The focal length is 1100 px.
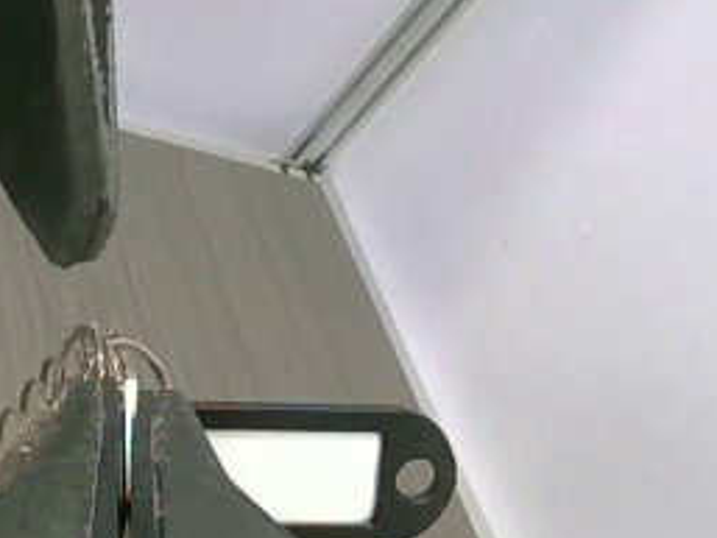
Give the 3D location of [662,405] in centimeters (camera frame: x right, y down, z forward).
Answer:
(19.6, 9.0, 76.6)

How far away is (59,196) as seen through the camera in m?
0.172

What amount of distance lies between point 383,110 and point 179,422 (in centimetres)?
89.9

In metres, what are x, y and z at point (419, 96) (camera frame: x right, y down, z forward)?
(0.049, -0.150, 0.976)

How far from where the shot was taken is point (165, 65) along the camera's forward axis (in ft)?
2.978

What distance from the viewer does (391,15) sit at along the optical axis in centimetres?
96.2

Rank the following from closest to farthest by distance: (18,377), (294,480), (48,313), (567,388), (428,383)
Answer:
(294,480) → (18,377) → (48,313) → (567,388) → (428,383)

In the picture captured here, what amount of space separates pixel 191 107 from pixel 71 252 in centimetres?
80.1

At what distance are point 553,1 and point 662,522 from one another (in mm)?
399

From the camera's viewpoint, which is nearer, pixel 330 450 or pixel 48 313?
pixel 330 450

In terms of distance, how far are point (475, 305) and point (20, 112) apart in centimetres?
73.0

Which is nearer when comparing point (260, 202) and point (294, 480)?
point (294, 480)

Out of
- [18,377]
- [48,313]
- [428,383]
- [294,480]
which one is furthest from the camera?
[428,383]

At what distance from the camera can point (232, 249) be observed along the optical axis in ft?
2.768

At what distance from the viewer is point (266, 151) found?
1.033m

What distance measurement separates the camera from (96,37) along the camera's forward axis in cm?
17.4

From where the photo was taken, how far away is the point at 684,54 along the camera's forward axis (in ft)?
2.621

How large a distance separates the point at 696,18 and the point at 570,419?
11.39 inches

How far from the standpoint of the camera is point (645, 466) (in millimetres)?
766

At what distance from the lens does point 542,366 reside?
0.837 meters

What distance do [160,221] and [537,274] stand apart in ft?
0.934

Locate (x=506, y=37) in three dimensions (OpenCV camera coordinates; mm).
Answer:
(115, -186, 916)

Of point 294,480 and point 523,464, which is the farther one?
point 523,464
